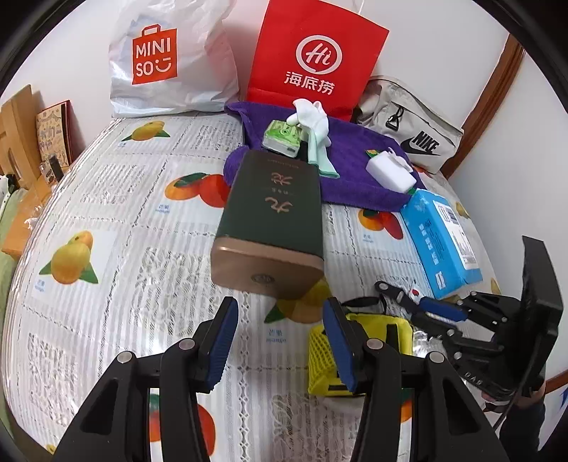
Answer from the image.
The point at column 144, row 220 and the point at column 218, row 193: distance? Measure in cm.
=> Estimated: 8.9 centimetres.
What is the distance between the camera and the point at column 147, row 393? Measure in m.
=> 0.061 metres.
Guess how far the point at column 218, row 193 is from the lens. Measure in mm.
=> Approximately 236 millimetres.
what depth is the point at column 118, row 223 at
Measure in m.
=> 0.183 metres from the camera.
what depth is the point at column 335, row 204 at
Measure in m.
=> Somewhere near 0.279 metres.
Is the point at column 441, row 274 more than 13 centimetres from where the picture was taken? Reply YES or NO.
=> YES
